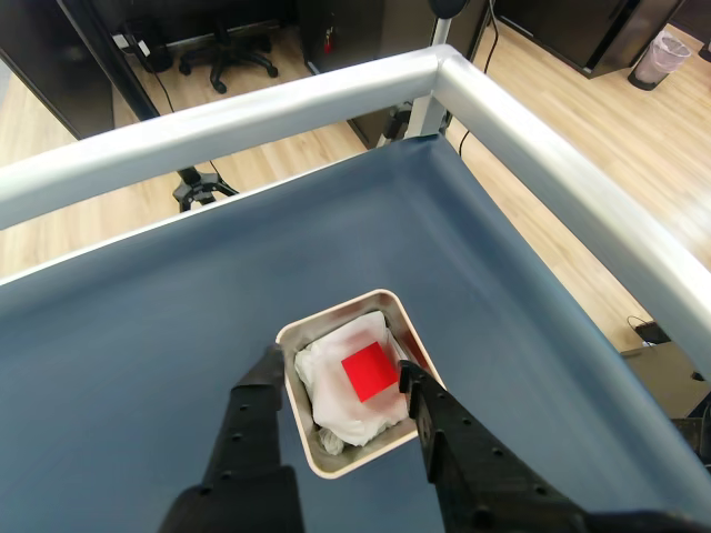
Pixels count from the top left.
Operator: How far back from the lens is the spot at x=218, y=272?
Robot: About 220 millimeters
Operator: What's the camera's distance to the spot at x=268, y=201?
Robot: About 243 millimeters
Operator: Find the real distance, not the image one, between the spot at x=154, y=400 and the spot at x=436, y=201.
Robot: About 269 millimeters
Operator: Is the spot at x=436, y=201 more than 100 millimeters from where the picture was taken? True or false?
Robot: True
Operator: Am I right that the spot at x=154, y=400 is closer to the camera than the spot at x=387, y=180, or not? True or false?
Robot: True
